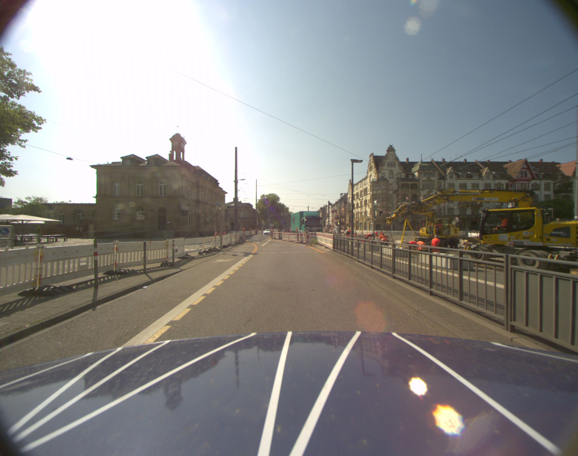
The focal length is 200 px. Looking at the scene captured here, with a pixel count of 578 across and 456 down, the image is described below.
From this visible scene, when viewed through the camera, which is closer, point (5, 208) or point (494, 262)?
point (494, 262)

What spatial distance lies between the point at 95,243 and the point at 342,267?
2692 centimetres

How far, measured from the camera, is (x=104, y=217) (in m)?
29.2

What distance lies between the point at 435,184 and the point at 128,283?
226 ft

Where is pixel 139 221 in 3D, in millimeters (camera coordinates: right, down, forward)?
(-21798, -1223, 29382)

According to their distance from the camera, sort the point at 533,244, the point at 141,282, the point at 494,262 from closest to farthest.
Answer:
the point at 141,282 < the point at 533,244 < the point at 494,262

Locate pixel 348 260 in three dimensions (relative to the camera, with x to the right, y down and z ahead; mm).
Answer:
(2715, 1419, 9458)

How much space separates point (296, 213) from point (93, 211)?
35.3m

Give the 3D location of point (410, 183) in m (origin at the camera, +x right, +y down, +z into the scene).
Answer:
(33.30, -12.89, 56.08)

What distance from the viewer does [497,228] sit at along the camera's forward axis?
10.6 m

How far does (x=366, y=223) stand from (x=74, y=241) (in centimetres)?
6739

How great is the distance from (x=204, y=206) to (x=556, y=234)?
127ft

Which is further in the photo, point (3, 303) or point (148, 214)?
point (148, 214)

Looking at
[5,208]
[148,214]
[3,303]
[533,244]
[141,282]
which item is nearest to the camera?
[3,303]

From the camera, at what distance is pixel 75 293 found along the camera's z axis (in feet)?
17.2

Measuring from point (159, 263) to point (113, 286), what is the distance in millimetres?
2806

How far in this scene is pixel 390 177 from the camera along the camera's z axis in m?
58.3

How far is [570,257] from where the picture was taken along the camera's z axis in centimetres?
853

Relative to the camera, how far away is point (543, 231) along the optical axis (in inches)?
369

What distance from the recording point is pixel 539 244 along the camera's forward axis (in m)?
9.48

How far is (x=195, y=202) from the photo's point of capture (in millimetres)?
33714

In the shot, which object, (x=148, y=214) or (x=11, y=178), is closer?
(x=11, y=178)

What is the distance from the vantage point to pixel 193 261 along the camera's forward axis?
1060 cm
